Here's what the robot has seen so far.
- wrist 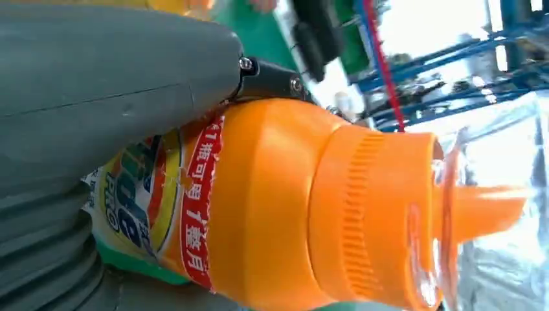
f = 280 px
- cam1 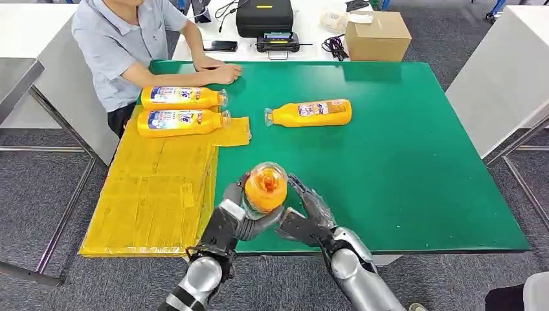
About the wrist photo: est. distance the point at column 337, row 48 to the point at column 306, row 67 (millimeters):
111
